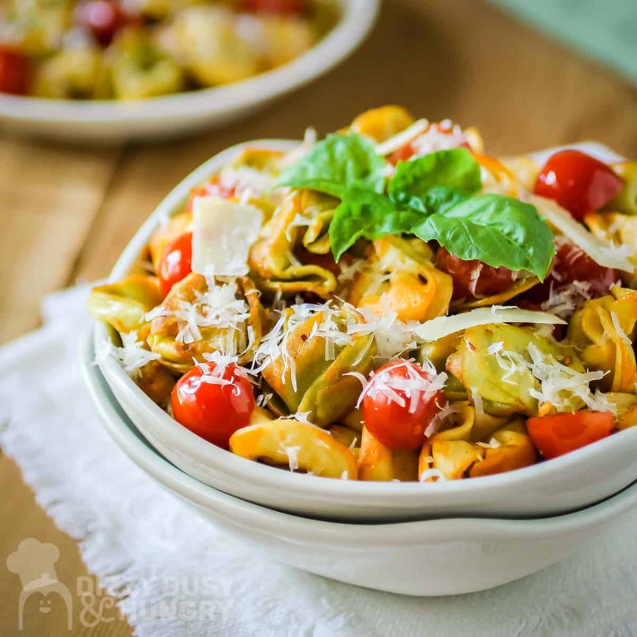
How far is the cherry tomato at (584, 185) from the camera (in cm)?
41.8
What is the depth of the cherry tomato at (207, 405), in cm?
36.4
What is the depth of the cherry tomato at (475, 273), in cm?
38.1
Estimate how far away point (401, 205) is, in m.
0.39
